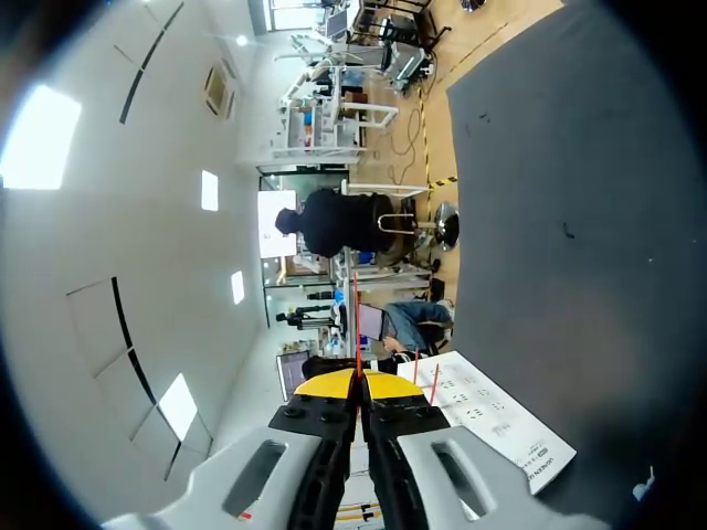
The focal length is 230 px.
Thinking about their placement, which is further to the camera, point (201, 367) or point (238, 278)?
point (238, 278)

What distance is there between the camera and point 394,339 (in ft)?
4.25

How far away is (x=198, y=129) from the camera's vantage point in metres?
2.16

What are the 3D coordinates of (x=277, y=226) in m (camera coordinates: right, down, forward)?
(-0.578, -0.309, 1.562)

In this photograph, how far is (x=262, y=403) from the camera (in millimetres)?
3030

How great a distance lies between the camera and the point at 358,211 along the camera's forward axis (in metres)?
1.39

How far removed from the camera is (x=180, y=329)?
2.10 metres

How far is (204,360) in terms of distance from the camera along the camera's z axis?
2579 mm

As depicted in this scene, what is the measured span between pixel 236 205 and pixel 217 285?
5.776ft

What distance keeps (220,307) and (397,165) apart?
3436 mm

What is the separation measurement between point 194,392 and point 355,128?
502.0 cm

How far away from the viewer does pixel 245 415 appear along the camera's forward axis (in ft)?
8.81

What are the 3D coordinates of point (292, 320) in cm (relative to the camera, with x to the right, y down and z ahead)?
(-119.2, 89.0, 394.5)

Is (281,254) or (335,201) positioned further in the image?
(281,254)

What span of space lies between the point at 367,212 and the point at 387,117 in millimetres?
1896

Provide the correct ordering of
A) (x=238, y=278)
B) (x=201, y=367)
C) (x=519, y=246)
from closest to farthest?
(x=519, y=246), (x=201, y=367), (x=238, y=278)

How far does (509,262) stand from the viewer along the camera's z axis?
24.1cm
